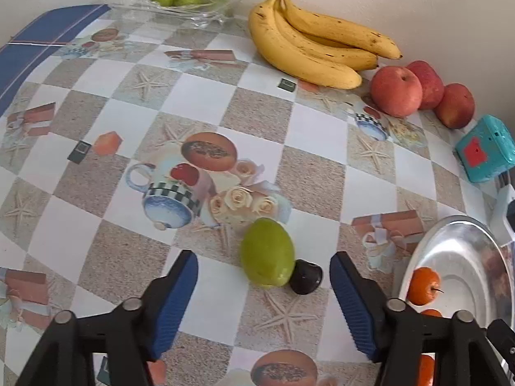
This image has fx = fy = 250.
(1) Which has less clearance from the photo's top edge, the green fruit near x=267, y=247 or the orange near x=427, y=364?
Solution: the green fruit
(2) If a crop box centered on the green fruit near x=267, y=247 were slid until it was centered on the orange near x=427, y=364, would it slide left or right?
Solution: right
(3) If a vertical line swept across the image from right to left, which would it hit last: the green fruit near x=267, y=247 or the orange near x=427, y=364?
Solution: the green fruit
